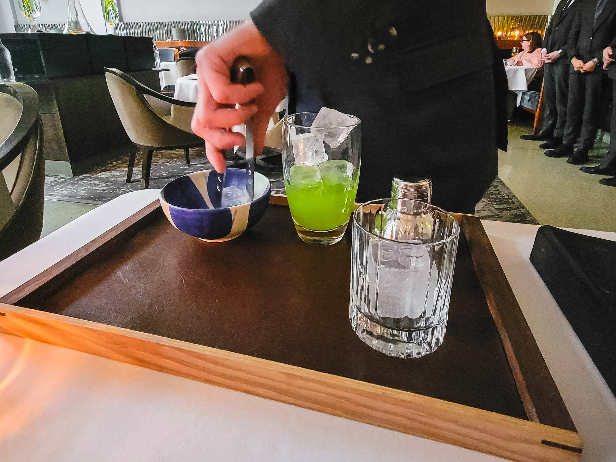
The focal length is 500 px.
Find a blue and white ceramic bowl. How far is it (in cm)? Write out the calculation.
Location: (202, 211)
Edges: (161, 206), (268, 202)
Size in pixels = sqrt((268 - 161)**2 + (206 - 202)**2) = 107 px
Real size ~ 10.1 cm
Distance from the camera = focal length * real size / size in pixels = 500 * 10.1 / 107 = 47.2 cm
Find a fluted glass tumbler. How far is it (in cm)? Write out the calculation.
Location: (402, 275)
Edges: (400, 357), (403, 199)
Size in pixels = sqrt((403 - 400)**2 + (357 - 199)**2) = 158 px
Real size ~ 10.8 cm
Distance from the camera = focal length * real size / size in pixels = 500 * 10.8 / 158 = 34.2 cm
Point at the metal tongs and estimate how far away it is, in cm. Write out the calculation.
Location: (241, 78)
Edges: (217, 207), (246, 58)
Size in pixels = sqrt((246 - 217)**2 + (207 - 58)**2) = 152 px
Real size ~ 14.9 cm
Distance from the camera = focal length * real size / size in pixels = 500 * 14.9 / 152 = 49.0 cm
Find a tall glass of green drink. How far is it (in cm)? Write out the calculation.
Location: (321, 172)
Edges: (320, 243), (321, 109)
Size in pixels = sqrt((321 - 320)**2 + (243 - 109)**2) = 134 px
Real size ~ 12.5 cm
Distance from the camera = focal length * real size / size in pixels = 500 * 12.5 / 134 = 46.6 cm
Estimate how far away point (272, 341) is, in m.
0.351
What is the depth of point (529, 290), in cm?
42.8
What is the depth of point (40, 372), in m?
0.343
